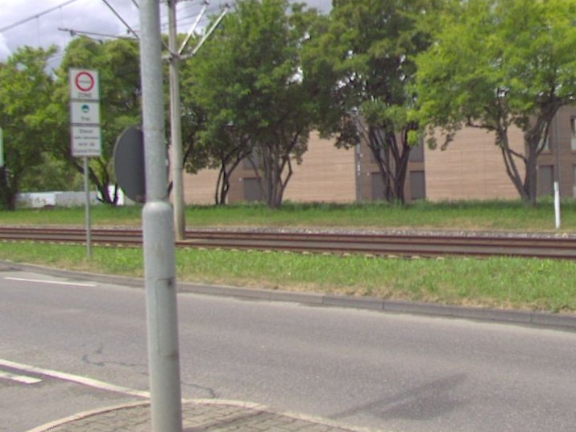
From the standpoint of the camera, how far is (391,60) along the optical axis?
1051 inches

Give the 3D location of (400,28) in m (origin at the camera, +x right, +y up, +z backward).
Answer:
(3.90, 6.27, -27.27)

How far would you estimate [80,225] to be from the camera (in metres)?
36.9

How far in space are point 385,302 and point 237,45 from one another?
2028 cm

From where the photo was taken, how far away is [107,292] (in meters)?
13.0

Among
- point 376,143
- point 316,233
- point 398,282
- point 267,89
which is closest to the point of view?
point 398,282

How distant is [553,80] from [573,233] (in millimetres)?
6490

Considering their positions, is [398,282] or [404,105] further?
[404,105]

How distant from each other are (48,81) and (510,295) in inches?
1423

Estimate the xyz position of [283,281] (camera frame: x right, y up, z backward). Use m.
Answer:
(-0.04, -0.90, -11.45)

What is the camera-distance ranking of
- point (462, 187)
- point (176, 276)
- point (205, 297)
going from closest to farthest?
point (205, 297), point (176, 276), point (462, 187)

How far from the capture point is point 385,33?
2715 cm

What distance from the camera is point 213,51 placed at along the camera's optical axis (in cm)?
2918

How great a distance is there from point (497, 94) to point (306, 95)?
11.4 m

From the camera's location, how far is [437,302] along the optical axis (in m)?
9.18

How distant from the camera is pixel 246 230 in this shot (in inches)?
1108

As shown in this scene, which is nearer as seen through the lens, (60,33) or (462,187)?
(60,33)

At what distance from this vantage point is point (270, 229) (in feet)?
89.8

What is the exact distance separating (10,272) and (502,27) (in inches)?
593

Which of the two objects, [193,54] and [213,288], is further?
[193,54]

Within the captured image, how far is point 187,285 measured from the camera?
12.5m

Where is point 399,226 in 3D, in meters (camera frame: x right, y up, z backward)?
(3.34, -0.32, -23.68)

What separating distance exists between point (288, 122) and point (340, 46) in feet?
11.9
